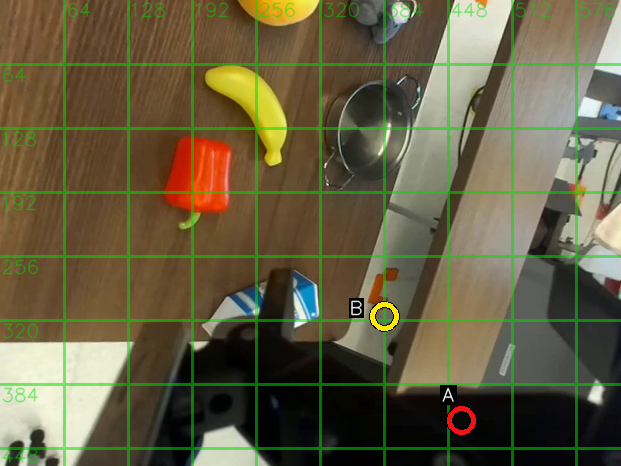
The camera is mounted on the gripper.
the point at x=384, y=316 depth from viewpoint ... 158 cm
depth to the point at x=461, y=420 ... 9 cm
